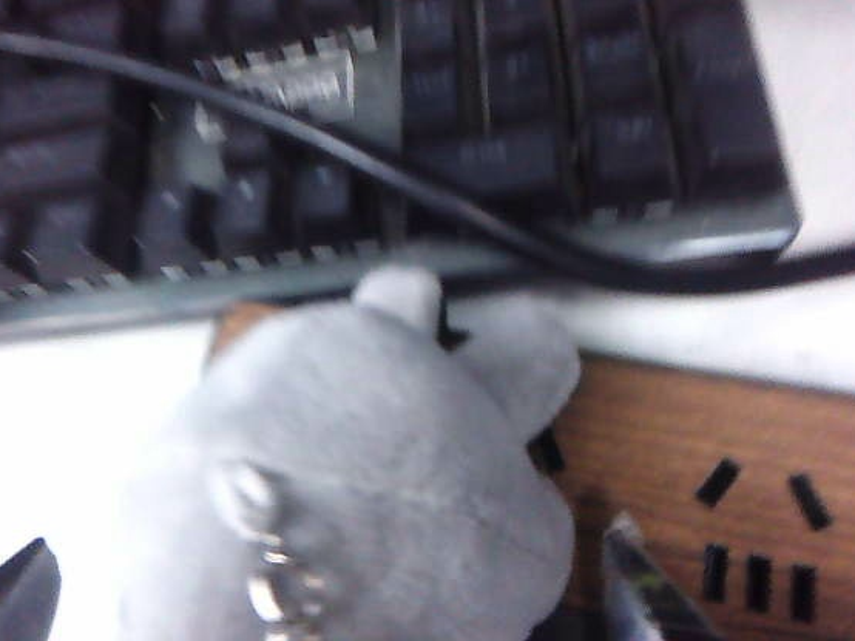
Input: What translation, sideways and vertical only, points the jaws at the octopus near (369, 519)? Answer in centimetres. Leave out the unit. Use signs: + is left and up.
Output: -0.7, 1.7
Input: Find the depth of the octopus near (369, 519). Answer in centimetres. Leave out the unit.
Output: 7.8
